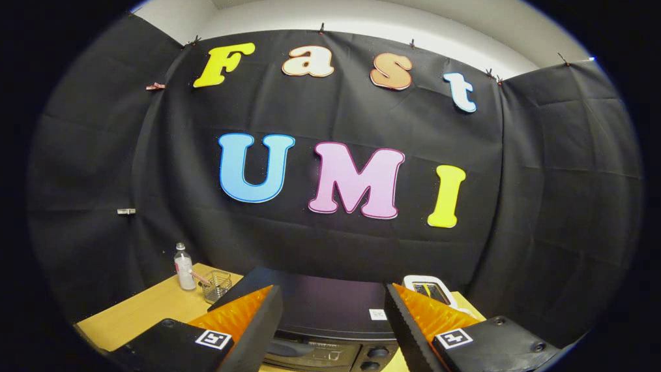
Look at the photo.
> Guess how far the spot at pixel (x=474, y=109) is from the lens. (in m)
0.86 m.
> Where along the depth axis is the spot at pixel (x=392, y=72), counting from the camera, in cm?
86 cm.
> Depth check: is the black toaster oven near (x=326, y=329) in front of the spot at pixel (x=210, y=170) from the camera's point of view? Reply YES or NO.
YES.
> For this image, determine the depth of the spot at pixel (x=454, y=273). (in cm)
82 cm.
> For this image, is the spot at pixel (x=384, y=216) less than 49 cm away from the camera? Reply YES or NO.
NO.
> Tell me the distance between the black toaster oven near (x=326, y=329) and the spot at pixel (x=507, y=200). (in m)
1.07 m.
